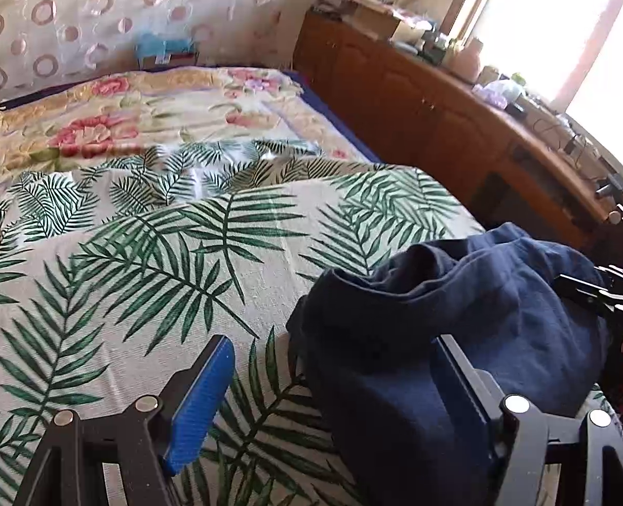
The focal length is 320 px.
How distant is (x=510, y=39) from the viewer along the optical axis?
43.72 inches

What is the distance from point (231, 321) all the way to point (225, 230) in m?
0.066

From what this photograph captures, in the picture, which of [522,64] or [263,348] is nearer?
[263,348]

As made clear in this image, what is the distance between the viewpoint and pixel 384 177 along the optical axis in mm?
306

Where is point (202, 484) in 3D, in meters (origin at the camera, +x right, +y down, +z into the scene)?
(-0.051, 0.102, 0.108)

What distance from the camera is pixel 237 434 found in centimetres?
12.9

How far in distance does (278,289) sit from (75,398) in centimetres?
13.3

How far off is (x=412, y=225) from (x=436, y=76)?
1.195m

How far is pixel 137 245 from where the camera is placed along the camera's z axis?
176 mm

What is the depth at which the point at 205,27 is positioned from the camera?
1352 millimetres

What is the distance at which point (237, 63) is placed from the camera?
161.1 cm

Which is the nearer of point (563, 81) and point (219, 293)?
point (219, 293)

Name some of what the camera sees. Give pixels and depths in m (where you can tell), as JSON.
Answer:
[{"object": "wooden cabinet", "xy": [415, 84], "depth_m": 1.210}, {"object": "garment", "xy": [441, 305]}, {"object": "bed", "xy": [82, 131], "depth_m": 0.656}, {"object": "window", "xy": [596, 44]}]

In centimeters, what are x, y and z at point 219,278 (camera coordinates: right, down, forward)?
(-5.4, 1.5, 18.1)

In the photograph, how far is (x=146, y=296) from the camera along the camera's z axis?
0.521 feet

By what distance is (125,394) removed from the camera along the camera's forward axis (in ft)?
0.403

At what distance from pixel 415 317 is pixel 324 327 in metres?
0.044

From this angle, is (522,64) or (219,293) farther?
(522,64)
